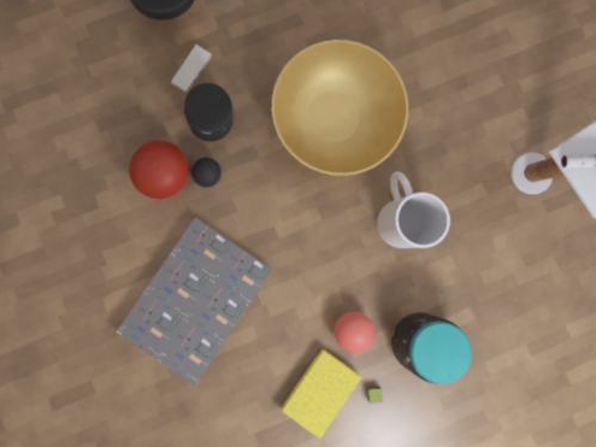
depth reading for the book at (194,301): 34.2 inches
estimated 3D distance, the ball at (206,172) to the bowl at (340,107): 8.8 inches
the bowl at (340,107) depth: 36.0 inches
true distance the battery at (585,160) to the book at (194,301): 20.7 inches
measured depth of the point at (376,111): 35.8 inches
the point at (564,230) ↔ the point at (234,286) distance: 19.6 inches
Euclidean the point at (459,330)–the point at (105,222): 20.0 inches
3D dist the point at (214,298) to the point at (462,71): 19.7 inches
